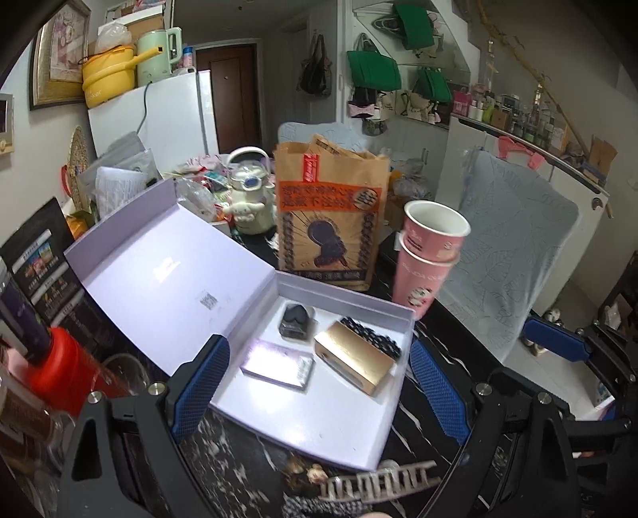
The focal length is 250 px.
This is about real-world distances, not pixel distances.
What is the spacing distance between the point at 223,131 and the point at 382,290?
3.710 meters

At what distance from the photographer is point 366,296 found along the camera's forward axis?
33.9 centimetres

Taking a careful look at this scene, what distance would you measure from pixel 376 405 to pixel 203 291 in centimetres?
27.1

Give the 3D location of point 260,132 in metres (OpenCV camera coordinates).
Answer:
(-0.898, -2.136, 3.296)

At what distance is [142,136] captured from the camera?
24.82 inches

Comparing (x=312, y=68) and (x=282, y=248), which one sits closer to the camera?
(x=282, y=248)

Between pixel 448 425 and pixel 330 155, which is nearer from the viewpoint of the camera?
pixel 448 425

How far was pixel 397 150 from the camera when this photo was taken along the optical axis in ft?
6.749

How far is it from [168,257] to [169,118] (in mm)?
729

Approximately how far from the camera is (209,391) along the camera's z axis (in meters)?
0.084

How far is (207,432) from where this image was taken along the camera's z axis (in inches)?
9.29

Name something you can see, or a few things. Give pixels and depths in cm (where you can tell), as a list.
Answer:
- beige ladder-shaped hair clip (378, 483)
- purple case (280, 364): 29.9 cm
- covered chair (514, 239): 61.0 cm
- red-lidded jar (63, 366)
- brown paper bag (331, 215): 33.1 cm
- gold case (352, 357): 28.5 cm

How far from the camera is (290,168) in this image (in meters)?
0.281

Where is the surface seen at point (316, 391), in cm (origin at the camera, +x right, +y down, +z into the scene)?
(-0.3, 15.6, 28.6)

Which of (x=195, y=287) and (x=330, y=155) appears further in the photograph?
(x=195, y=287)

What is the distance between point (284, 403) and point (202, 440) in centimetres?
12.1

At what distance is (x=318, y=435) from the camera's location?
0.242 meters

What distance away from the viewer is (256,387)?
0.287 meters
